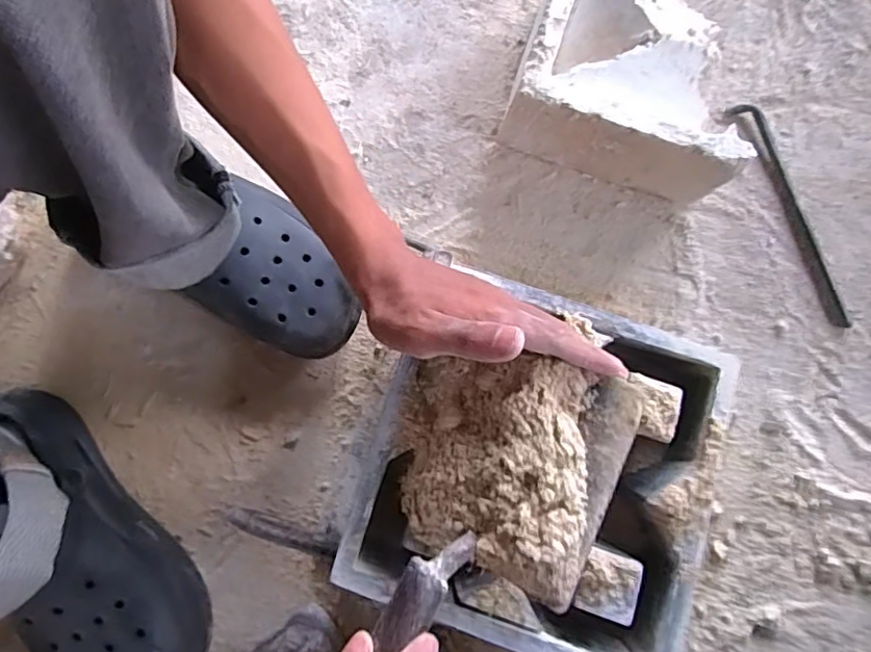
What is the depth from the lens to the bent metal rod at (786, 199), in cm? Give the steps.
Opposite edges: (738, 105), (852, 325)
Real span across the view: about 24.0 cm
Apparent span = sqrt((852 - 738)^2 + (325 - 105)^2) = 248 px
Focal length: about 580 px
Distance = focal length * real span / apparent span = 580 * 24.0 / 248 = 56.1 cm
